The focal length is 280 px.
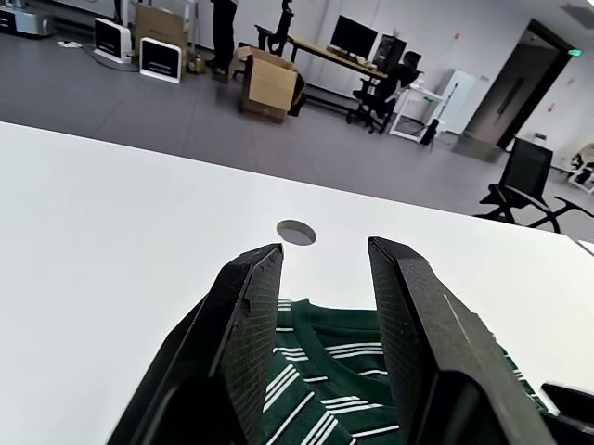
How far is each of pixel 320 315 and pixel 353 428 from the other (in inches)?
3.75

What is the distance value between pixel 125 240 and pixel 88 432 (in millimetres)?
179

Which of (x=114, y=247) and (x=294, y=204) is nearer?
(x=114, y=247)

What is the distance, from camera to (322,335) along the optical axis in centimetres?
26.4

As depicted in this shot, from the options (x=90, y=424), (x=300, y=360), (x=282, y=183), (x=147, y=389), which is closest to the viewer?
(x=147, y=389)

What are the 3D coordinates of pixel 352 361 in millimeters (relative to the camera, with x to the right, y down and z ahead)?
(42, 109, 250)

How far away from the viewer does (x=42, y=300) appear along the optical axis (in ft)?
0.725

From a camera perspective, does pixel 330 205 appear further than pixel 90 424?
Yes

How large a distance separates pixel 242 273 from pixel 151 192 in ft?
1.126

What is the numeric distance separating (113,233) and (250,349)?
0.297m

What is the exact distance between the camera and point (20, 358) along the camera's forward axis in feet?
0.607

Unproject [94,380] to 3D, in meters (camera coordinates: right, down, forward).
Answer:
(-0.142, 0.096, 0.189)

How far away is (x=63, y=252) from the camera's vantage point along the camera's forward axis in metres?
0.260

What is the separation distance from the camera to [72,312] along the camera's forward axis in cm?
22.1

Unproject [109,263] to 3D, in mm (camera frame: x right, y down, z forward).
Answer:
(-186, 24, 267)

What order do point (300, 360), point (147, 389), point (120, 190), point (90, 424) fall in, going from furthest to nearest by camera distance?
point (120, 190), point (300, 360), point (90, 424), point (147, 389)

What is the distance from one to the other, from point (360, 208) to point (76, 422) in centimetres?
44.4

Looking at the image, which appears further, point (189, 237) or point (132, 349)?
point (189, 237)

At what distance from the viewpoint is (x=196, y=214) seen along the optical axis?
355 millimetres

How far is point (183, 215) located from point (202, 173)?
102 millimetres

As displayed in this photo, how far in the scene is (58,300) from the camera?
0.738 ft

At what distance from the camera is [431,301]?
0.204 feet

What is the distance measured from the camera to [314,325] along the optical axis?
26.7 centimetres
